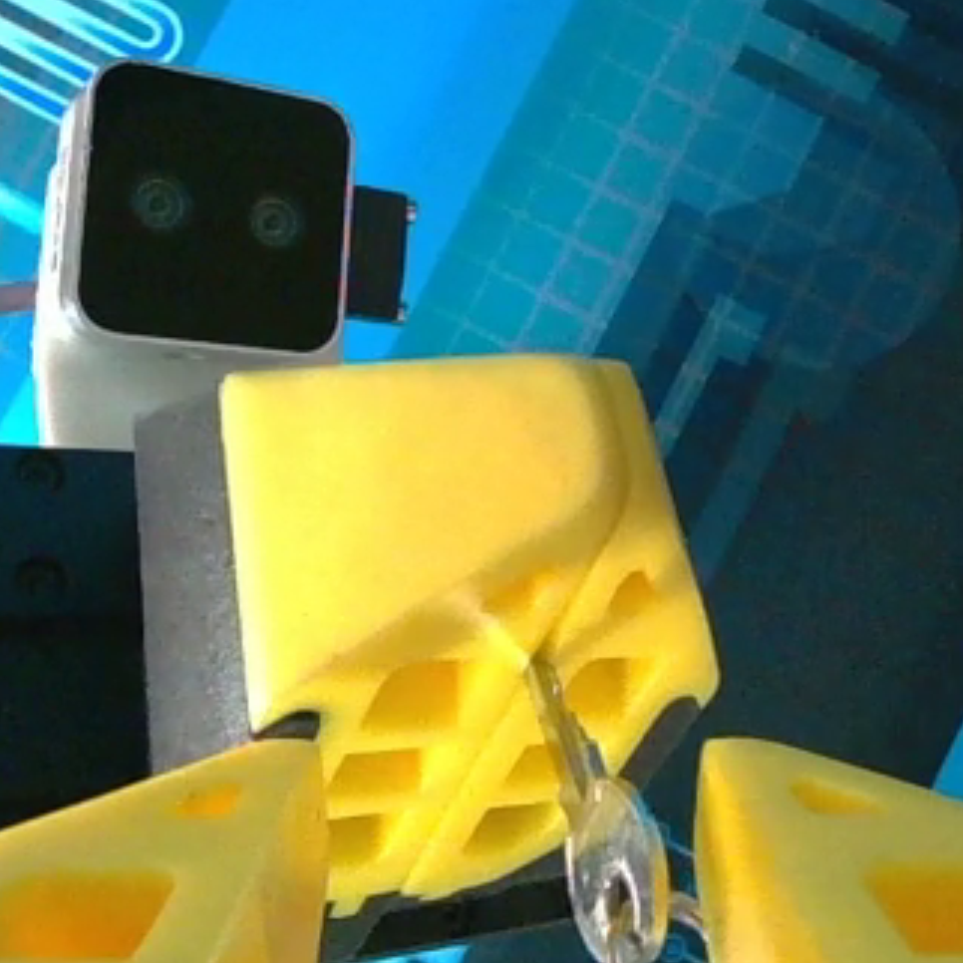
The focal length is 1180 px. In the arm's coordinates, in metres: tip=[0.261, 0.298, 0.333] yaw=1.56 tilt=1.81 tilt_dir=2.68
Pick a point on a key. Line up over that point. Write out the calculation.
Key: pixel (554, 719)
Spot straight below the gripper: (509, 799)
Error right in the image ≈ 0.006 m
Error up in the image ≈ 0.010 m
Image right, in the arm's axes = (cos(yaw), sin(yaw)) = (cos(1.56), sin(1.56)) = (0.011, 1.000)
Image up, in the arm's axes = (-sin(yaw), cos(yaw)) = (-1.000, 0.011)
Move = error right · image right + error up · image up = 0.006 · (0.011, 1.000) + 0.010 · (-1.000, 0.011) = (-0.010, 0.006) m
Goal = tip + move = (0.261, 0.298) + (-0.010, 0.006) = (0.251, 0.304) m
Distance to move = √((-0.010)² + 0.006²) = 0.012 m
Lined up to begin with (within 0.02 m)? 0.012 < 0.02, so yes
